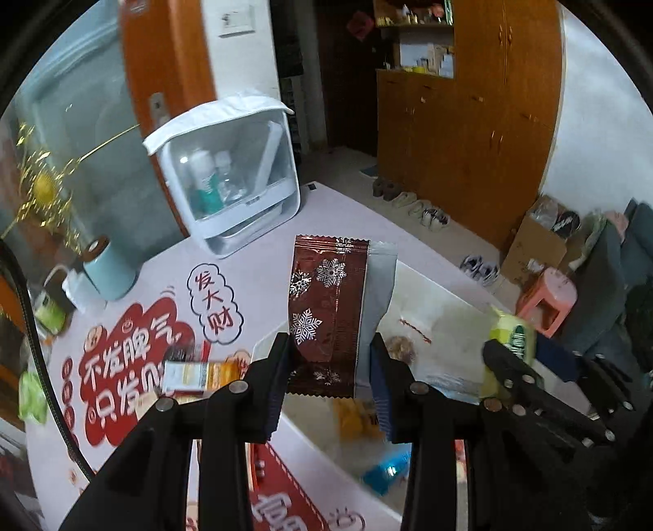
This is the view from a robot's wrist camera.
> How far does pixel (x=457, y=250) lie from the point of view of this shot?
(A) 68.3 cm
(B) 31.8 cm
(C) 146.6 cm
C
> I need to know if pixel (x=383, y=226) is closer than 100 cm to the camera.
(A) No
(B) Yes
B
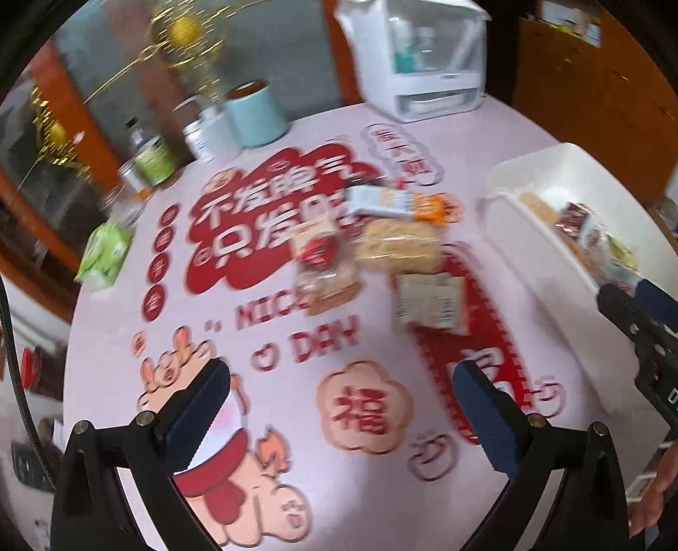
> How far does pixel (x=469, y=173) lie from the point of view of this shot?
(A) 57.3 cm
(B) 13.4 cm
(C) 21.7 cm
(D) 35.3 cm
D
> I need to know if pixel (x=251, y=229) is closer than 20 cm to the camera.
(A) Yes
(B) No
B
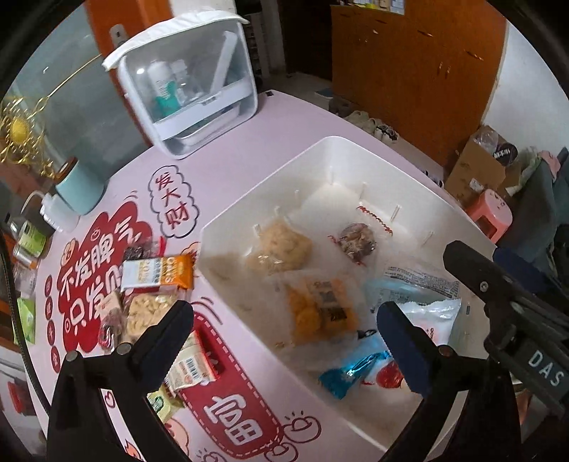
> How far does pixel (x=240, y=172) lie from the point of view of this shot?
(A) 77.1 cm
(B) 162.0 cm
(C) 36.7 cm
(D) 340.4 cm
C
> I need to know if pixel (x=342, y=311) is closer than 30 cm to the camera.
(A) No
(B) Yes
B
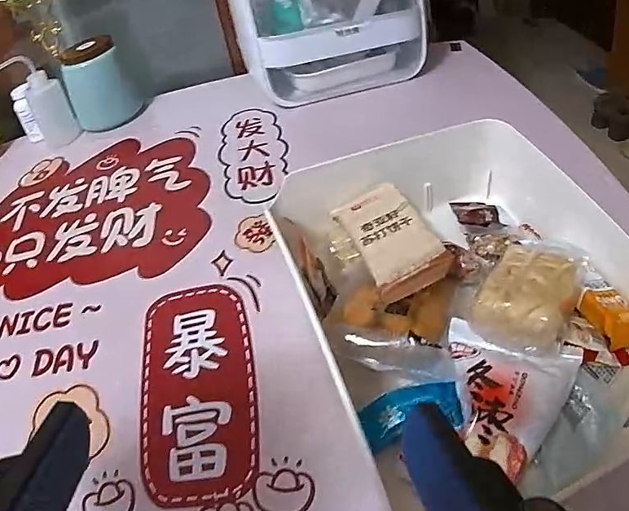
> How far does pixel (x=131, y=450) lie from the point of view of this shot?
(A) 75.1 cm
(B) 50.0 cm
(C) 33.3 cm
C
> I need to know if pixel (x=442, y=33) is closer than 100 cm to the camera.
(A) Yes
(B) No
B
